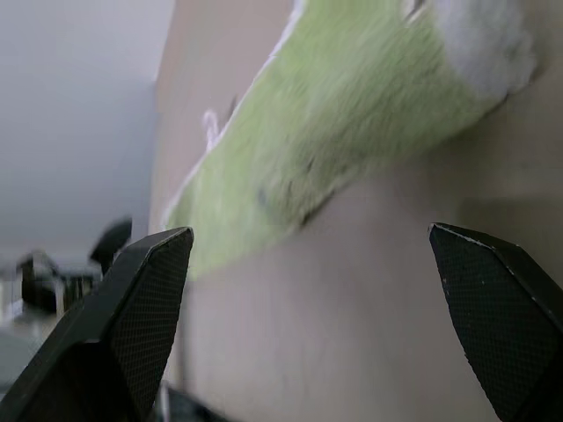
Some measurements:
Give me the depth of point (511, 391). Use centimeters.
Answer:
6.6 cm
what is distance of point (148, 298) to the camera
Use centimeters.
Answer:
6.7 cm
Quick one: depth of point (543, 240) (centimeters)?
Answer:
7.9 cm
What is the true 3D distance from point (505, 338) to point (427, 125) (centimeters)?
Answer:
5.8 cm
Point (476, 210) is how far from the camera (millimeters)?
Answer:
93 mm
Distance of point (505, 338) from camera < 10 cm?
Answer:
Yes
